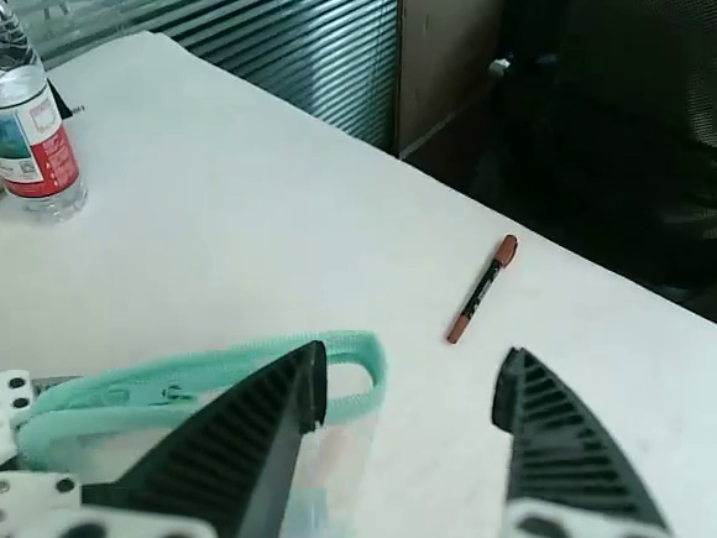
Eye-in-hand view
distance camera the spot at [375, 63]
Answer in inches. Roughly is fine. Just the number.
52
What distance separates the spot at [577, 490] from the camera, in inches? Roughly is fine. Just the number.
3
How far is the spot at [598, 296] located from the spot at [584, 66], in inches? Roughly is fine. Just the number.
16
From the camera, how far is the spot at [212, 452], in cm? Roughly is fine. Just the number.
10
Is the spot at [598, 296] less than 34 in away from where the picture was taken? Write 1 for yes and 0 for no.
1
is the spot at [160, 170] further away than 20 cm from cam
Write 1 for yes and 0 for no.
1
